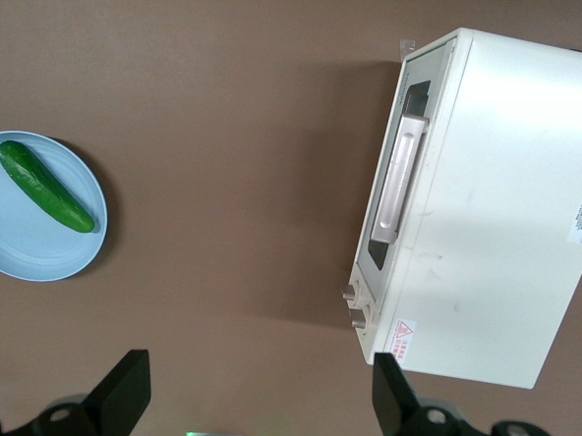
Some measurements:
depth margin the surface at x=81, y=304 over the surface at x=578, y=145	25.6 centimetres
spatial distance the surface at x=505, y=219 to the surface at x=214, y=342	48.4 centimetres
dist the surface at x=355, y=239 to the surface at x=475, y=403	39.8 centimetres
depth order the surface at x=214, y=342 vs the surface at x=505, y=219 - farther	The surface at x=214, y=342
